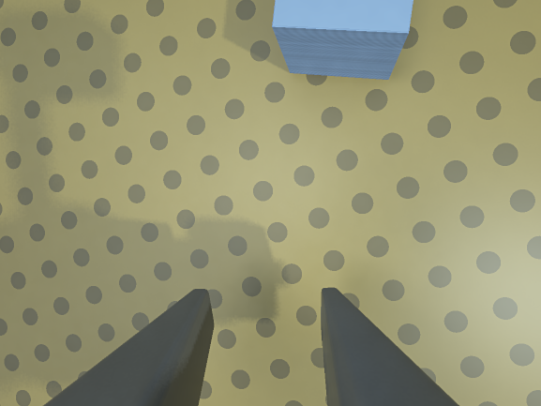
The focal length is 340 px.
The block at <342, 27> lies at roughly 4.4 inches from the camera.
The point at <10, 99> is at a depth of 7.4 inches.
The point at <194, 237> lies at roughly 6.7 inches from the camera.
